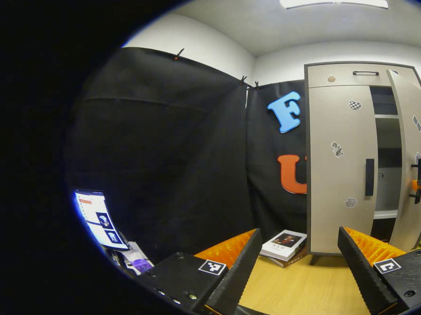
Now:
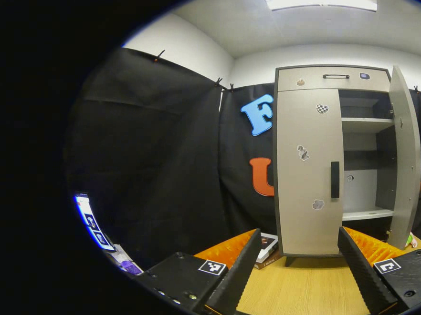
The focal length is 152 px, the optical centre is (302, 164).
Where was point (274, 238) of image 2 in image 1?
[301, 236]
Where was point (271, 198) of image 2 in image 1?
[301, 196]
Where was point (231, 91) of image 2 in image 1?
[257, 88]
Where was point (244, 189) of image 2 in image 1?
[272, 186]
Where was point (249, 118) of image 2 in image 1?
[277, 115]
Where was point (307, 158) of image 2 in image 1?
[341, 155]
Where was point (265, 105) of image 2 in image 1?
[292, 102]
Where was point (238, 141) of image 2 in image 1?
[266, 138]
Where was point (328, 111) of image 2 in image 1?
[361, 108]
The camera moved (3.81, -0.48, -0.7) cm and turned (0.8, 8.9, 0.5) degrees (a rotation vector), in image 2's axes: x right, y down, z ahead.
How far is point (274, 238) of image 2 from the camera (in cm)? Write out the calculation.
Match in image 1: (301, 236)
Lens distortion: too large to triangulate
Depth ~ 83.6 cm
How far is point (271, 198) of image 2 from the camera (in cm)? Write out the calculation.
Match in image 1: (301, 196)
Lens distortion: too large to triangulate
Depth ~ 101.3 cm
